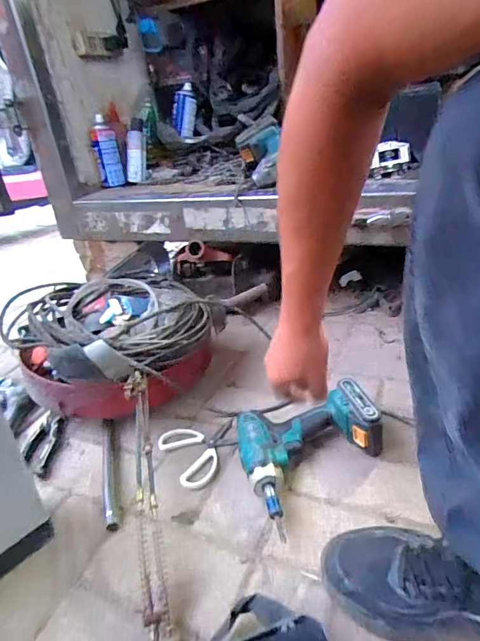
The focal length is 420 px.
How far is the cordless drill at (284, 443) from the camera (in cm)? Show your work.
Endpoints: (251, 485), (379, 410)
Actual size ≈ 21.7 cm
Size in pixels = √((379 − 251)² + (485 − 410)²) = 148 px
Depth = focal length × actual size / size in pixels = 420 × 21.7 / 148 = 61.6 cm
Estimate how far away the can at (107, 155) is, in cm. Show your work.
Endpoints: (95, 114), (117, 187)
Actual size ≈ 20.7 cm
Size in pixels = √((117 − 95)² + (187 − 114)²) = 76 px
Depth = focal length × actual size / size in pixels = 420 × 20.7 / 76 = 114.4 cm
